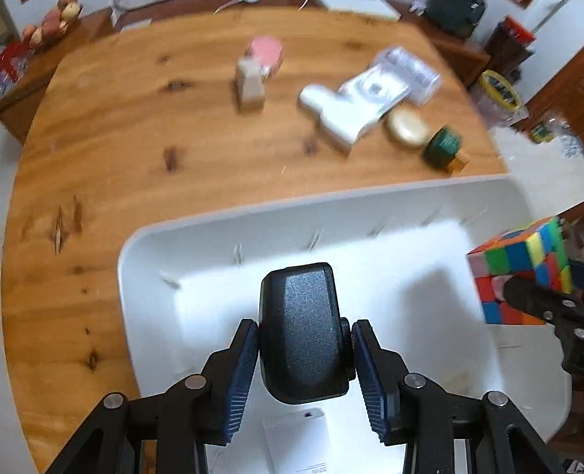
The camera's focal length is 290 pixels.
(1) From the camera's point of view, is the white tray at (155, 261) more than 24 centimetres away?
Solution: no
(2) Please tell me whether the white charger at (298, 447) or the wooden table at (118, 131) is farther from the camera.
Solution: The wooden table, I'd say.
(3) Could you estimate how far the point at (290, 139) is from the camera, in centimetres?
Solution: Roughly 26.4 centimetres.
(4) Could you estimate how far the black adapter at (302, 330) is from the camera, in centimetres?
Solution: Roughly 10.6 centimetres.
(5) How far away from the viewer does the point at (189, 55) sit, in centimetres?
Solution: About 29.4 centimetres.
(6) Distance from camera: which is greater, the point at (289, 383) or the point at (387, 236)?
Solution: The more distant is the point at (387, 236).
